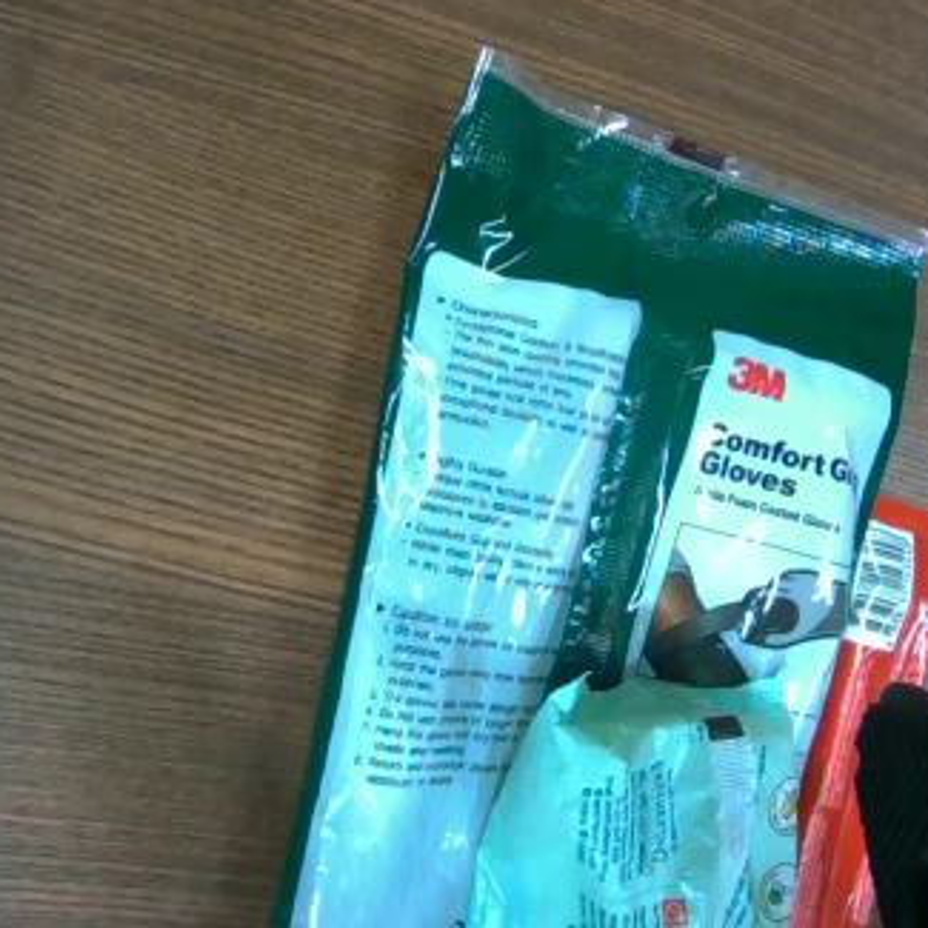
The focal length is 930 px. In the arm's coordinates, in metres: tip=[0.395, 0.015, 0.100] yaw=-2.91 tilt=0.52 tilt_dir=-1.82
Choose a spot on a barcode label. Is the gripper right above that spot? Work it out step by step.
Barcode label: pixel (886, 555)
Going straight down, the gripper lands at: (246, 571)
Gap right in the picture ~ 0.163 m
Gap up in the picture ~ 0.000 m
Picture right, in the arm's axes = (cos(yaw), sin(yaw)) = (cos(-2.91), sin(-2.91)) = (-0.973, -0.230)
Picture up, in the arm's axes = (-sin(yaw), cos(yaw)) = (0.230, -0.973)
Move = gap right * picture right + gap up * picture up = 0.163 * (-0.973, -0.230) + 0.000 * (0.230, -0.973) = (-0.159, -0.037) m
Target = tip + move = (0.395, 0.015) + (-0.159, -0.037) = (0.236, -0.022) m
Length of the move = sqrt((-0.159)**2 + (-0.037)**2) = 0.163 m
Lined up (within 0.02 m)? 0.163 >= 0.02, so no
